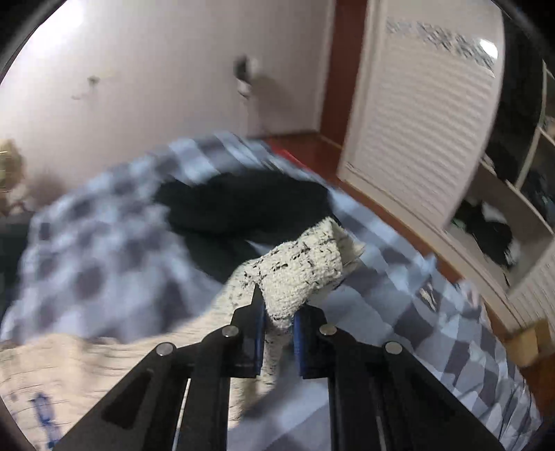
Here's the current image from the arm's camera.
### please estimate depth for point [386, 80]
~98.4 cm

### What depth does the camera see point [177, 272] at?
~37.8 cm

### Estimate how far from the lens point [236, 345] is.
~7.0 cm

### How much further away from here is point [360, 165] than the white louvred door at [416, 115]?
~57.8 cm

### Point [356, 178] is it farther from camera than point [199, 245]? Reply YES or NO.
YES

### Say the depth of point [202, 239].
~43.0 cm

